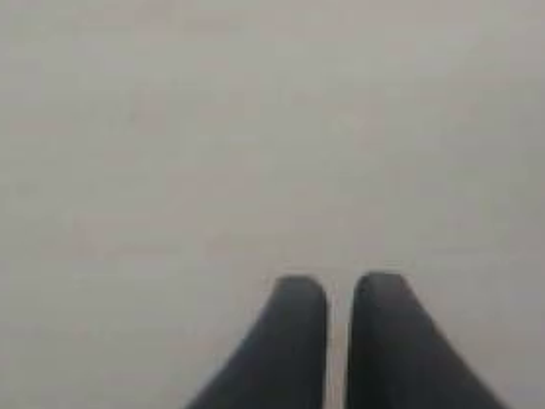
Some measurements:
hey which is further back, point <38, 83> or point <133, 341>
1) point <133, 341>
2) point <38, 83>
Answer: 2)
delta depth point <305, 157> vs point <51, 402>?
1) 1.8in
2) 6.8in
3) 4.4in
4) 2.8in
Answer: 3)
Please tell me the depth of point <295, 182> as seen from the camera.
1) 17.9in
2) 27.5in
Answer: 1)
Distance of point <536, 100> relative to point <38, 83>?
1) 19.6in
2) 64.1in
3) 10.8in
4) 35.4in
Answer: 3)
